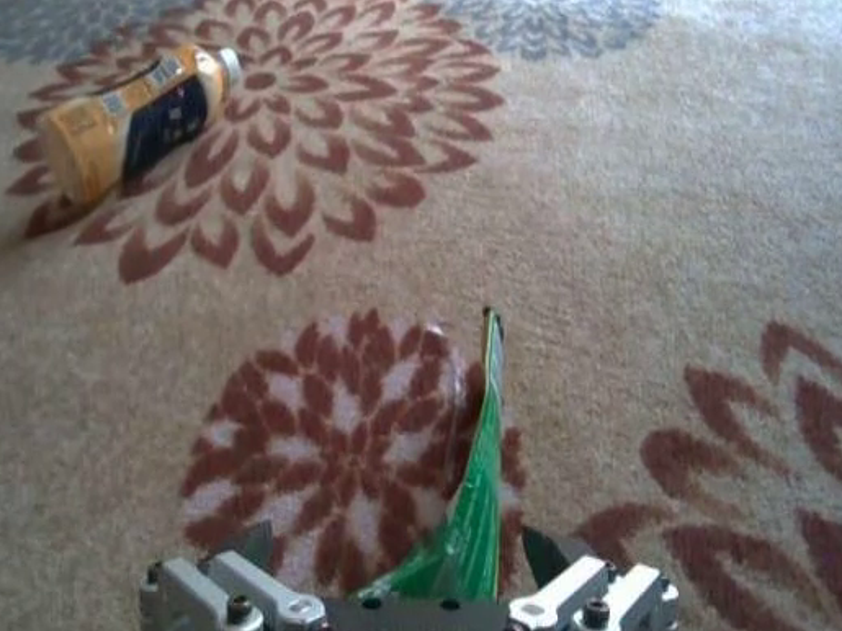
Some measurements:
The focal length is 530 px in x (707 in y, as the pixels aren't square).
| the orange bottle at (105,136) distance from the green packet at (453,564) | 43.7 centimetres |
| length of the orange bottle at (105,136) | 21.4 centimetres |
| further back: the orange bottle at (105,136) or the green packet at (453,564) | the orange bottle |
